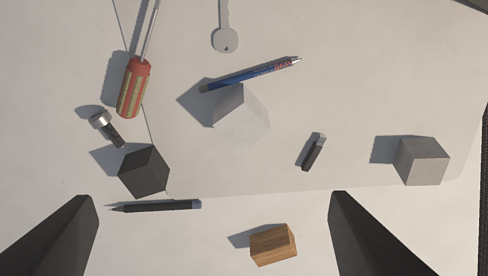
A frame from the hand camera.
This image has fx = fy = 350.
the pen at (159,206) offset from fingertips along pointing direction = 23 centimetres
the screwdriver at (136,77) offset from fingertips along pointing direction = 21 centimetres
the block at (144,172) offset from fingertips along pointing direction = 20 centimetres
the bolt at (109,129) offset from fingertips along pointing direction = 22 centimetres
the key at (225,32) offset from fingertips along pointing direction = 23 centimetres
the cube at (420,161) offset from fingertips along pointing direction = 19 centimetres
